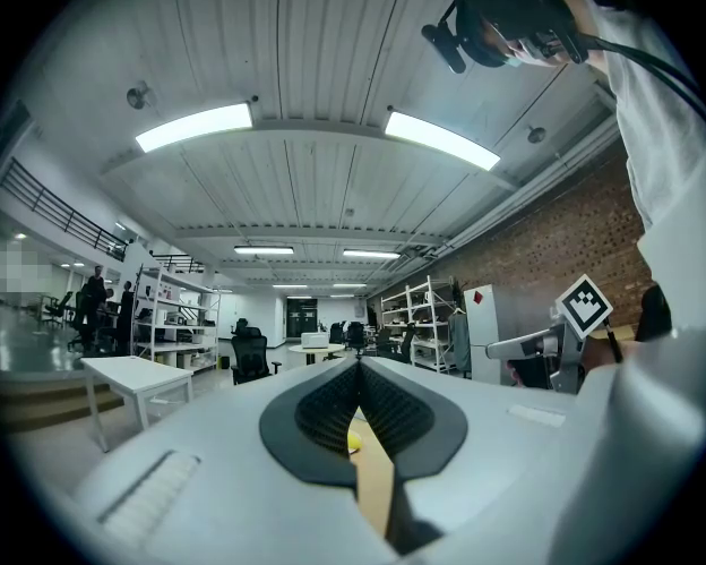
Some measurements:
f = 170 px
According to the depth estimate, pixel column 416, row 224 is 301 cm from the camera.
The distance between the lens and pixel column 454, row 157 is 131 cm.
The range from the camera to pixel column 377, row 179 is 194 cm.
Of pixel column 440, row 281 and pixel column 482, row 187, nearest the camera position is pixel column 482, row 187.
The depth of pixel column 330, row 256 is 440 cm.
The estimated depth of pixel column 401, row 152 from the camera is 147 cm.
